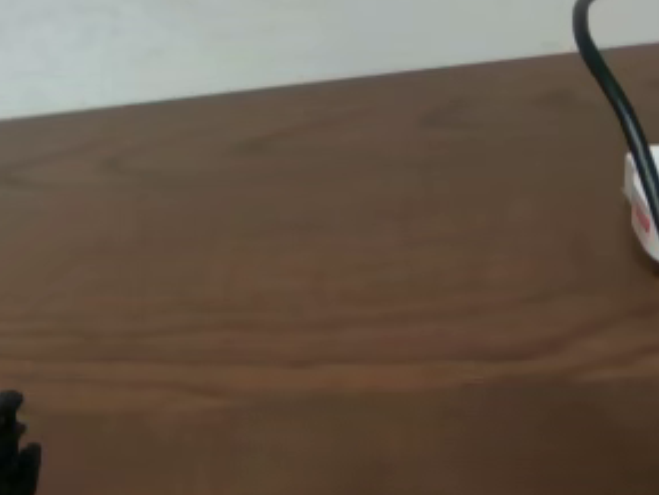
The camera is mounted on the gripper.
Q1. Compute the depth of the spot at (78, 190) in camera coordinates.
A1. 532 mm

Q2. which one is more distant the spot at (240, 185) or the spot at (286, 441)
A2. The spot at (240, 185)

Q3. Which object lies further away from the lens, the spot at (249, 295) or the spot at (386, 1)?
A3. The spot at (386, 1)

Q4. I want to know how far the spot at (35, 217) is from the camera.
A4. 509 mm

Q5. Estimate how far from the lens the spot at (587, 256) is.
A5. 375 mm

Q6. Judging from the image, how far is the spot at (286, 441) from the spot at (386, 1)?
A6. 383 mm

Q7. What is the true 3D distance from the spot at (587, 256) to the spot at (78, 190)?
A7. 350 mm

